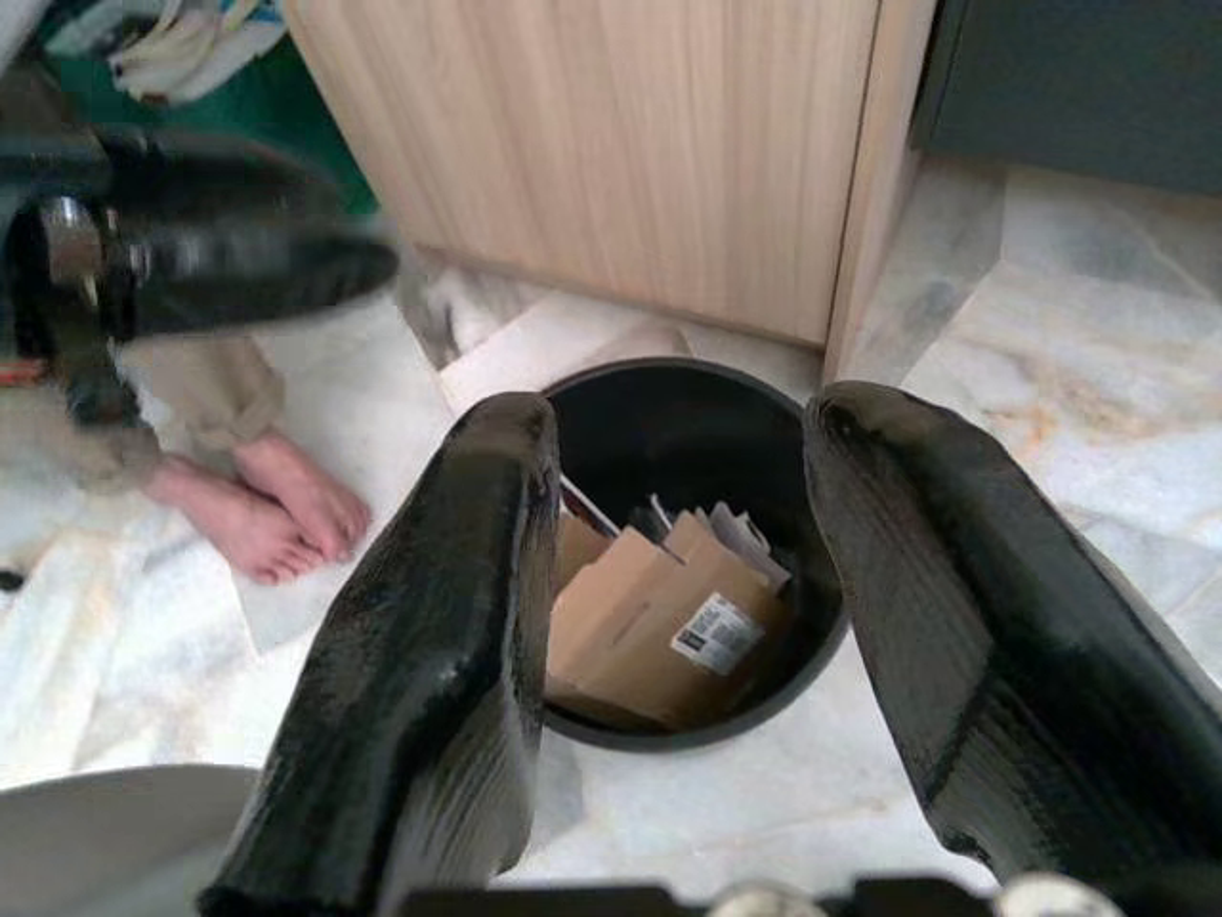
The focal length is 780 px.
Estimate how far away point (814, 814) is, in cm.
67.0
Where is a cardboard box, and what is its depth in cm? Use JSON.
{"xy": [663, 635], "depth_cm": 53.0}
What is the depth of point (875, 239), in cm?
74.7
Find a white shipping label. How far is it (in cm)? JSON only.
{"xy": [718, 635], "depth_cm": 56.3}
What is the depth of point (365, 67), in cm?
76.4
